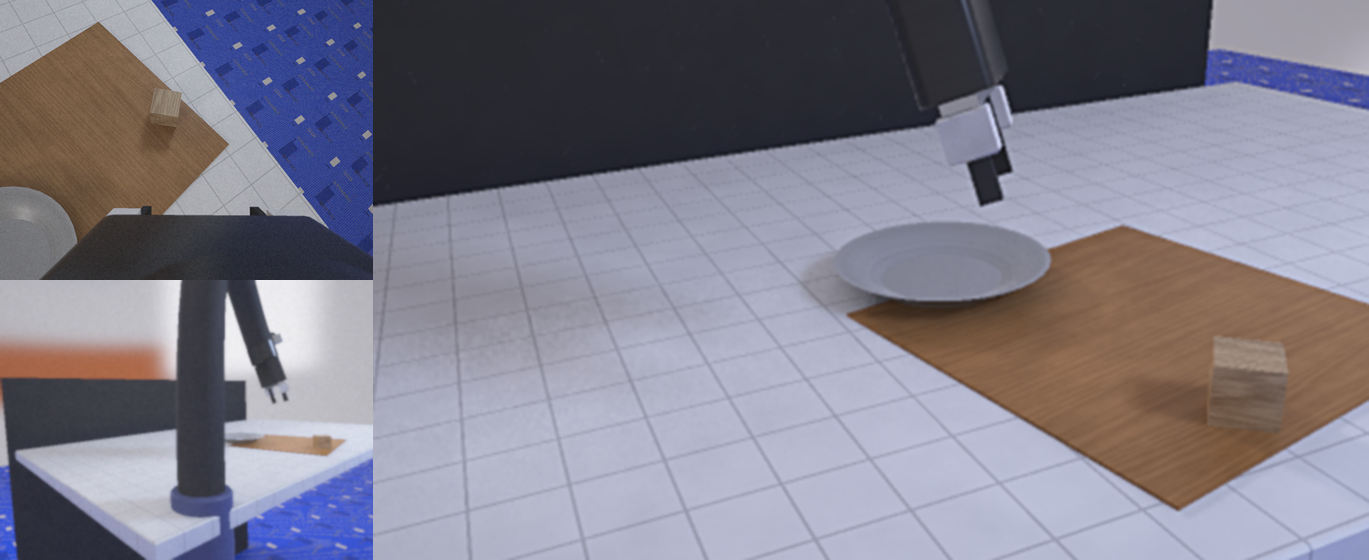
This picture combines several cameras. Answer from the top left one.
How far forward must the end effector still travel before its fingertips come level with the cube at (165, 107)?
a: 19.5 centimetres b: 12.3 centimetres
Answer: b
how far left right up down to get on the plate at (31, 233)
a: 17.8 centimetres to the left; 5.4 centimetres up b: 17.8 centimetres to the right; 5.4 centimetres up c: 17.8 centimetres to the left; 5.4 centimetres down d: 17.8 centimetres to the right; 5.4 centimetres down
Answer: c
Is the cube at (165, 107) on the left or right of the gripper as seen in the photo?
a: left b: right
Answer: a
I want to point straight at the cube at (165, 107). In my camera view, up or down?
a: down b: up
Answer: b
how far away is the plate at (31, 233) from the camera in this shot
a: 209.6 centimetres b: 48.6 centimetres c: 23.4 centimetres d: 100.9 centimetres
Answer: c
